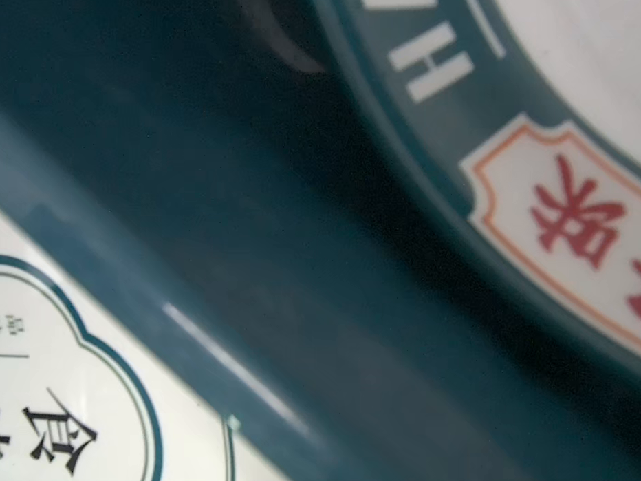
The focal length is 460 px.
What is the distance between the camera and point (x=570, y=275)? Answer in centimeters. Answer in a sentence. Answer: I'd estimate 6.7 cm.
Tell me how far into the scene point (x=392, y=166) sits, measured from the camera. Answer in centimeters. Tell me briefly. Answer: Roughly 7.1 cm.
please estimate depth for point (x=199, y=415)
Answer in centimeters. Tell me briefly. Answer: 10.4 cm.
Between point (x=403, y=129) and point (x=75, y=302), what's closest to the camera? Tell me briefly. Answer: Looks like point (x=403, y=129).
Of the two, point (x=6, y=347) and point (x=617, y=113), which is closest to the camera? Answer in a sentence. Answer: Point (x=617, y=113) is nearer.
